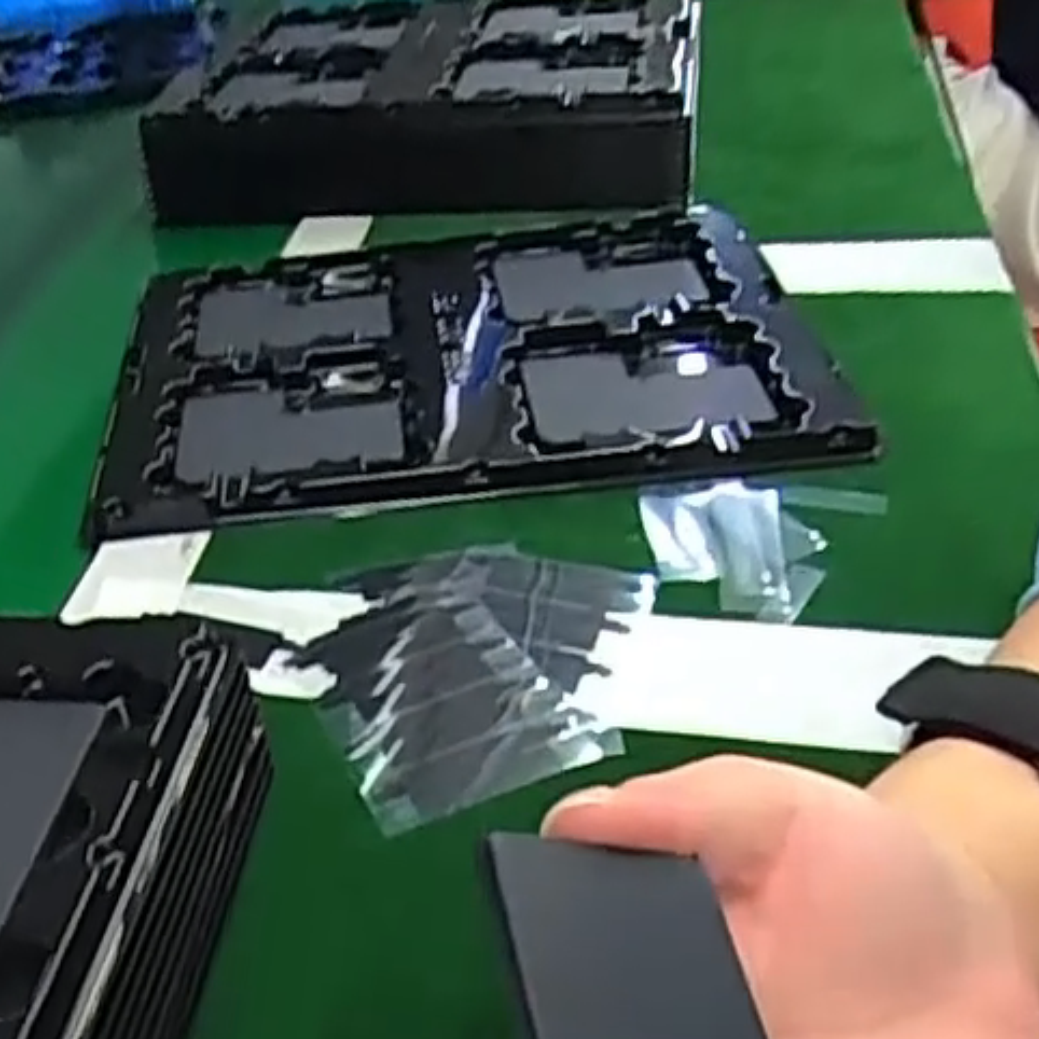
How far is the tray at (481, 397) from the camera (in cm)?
55.9
